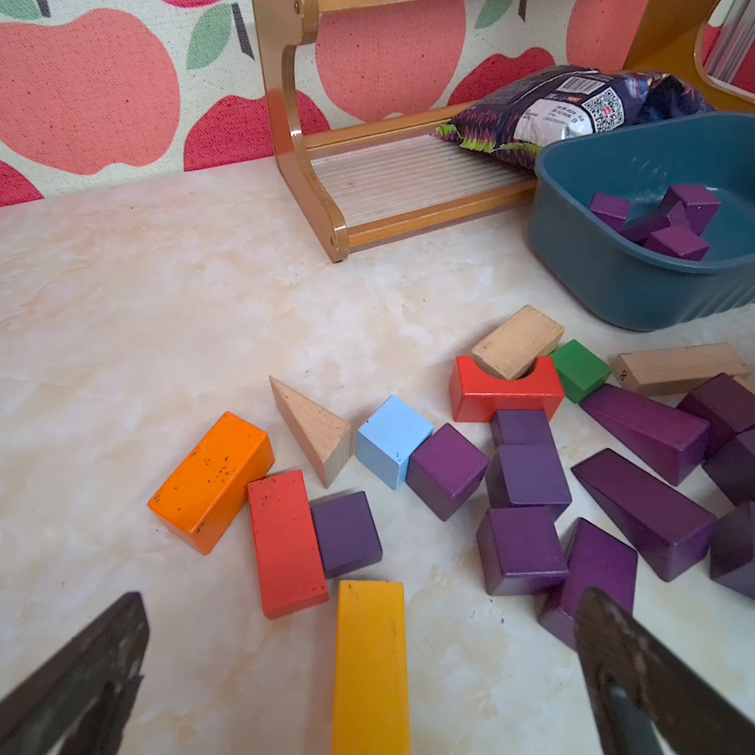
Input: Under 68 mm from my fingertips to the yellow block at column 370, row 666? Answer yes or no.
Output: No
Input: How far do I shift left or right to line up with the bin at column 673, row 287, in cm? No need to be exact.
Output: Right: 20 cm
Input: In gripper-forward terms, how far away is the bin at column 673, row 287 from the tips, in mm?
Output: About 191 mm
